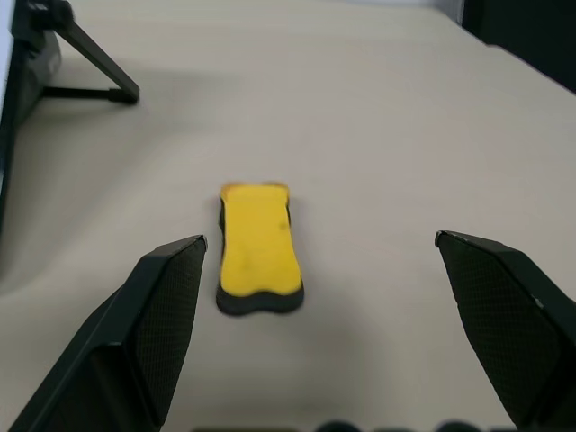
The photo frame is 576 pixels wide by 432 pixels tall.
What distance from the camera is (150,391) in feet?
0.214

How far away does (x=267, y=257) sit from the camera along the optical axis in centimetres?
16.1

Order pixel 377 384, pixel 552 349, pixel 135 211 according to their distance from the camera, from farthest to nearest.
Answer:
1. pixel 135 211
2. pixel 377 384
3. pixel 552 349

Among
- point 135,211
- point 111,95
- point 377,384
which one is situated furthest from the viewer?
point 111,95

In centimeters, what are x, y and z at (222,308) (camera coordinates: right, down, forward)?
(-2.5, 3.9, 14.9)

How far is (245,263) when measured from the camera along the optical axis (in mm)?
157

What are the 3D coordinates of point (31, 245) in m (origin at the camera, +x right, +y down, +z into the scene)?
(-0.119, 0.014, 0.165)

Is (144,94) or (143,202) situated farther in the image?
(144,94)

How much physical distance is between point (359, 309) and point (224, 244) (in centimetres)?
6.8

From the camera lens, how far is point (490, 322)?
3.06 inches

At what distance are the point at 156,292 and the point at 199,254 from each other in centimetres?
3.1

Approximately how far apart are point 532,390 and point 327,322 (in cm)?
9.1

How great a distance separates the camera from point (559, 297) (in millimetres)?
65

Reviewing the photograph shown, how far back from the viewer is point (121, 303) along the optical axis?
64 mm

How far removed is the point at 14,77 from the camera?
16.3cm

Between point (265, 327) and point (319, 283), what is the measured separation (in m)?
0.034

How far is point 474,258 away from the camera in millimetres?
84

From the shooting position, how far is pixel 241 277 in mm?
152

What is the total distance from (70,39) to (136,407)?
7.61 inches

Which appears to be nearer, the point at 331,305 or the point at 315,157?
the point at 331,305

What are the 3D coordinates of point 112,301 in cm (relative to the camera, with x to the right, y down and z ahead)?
(-3.2, 1.6, 6.5)

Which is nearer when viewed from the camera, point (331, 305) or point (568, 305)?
point (568, 305)

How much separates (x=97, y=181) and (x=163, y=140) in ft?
0.175
